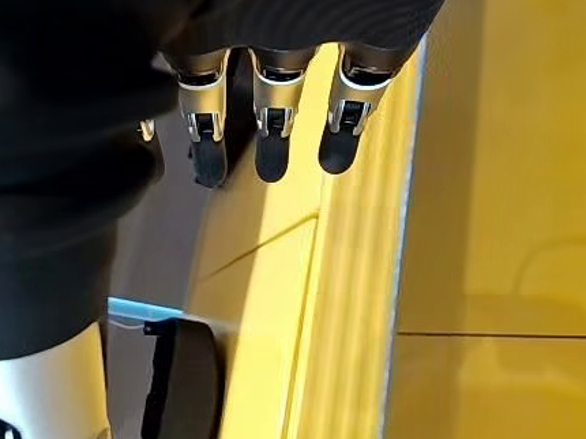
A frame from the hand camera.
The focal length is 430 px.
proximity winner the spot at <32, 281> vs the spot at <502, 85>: spot at <32, 281>
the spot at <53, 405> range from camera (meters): 0.07
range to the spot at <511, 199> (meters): 0.40
